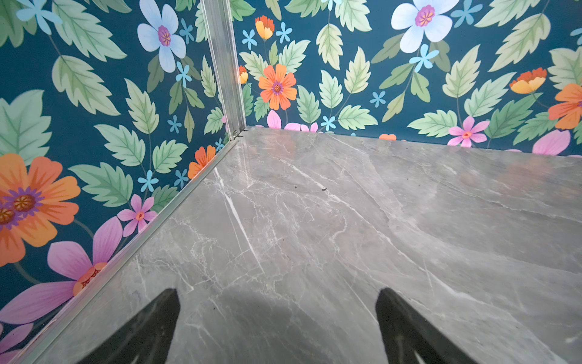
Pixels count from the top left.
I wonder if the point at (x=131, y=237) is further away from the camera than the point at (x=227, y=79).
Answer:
No
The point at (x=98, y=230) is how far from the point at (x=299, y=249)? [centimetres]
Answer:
26.1 centimeters
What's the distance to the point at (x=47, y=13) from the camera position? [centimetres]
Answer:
19.7 centimeters
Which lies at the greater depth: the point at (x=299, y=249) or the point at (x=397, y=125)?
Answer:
The point at (x=397, y=125)
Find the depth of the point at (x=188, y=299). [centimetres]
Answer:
18.8 centimeters
